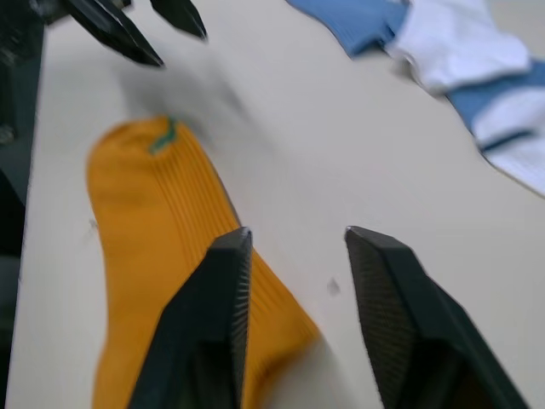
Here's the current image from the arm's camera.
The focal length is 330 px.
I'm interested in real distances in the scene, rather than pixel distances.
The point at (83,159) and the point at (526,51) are 13.4 inches apart.
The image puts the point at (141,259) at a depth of 7.3 inches.
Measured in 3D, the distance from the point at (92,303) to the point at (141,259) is 1.3 inches.
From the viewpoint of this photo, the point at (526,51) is 9.6 inches away.
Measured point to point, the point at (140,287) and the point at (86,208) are 3.2 inches apart.
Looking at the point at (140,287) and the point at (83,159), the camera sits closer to the point at (140,287).
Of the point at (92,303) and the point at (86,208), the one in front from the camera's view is the point at (92,303).
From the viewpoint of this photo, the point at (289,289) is 6.7 inches away.
